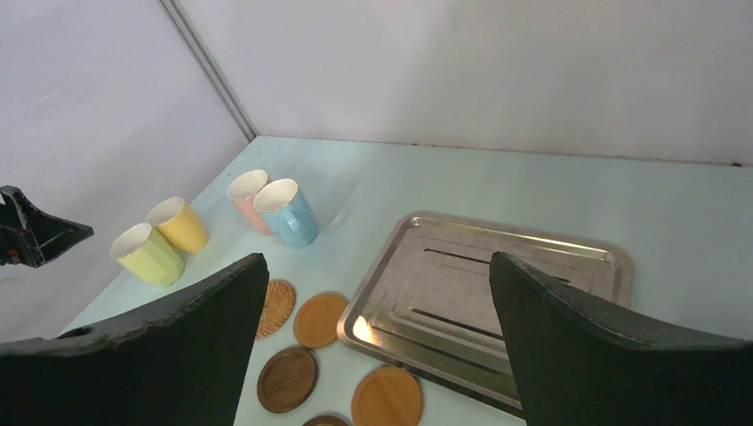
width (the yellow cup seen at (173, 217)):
0.07 m
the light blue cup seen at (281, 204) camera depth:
0.68 m
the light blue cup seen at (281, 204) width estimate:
0.08 m
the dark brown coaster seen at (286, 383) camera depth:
0.52 m
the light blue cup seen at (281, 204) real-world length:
0.13 m
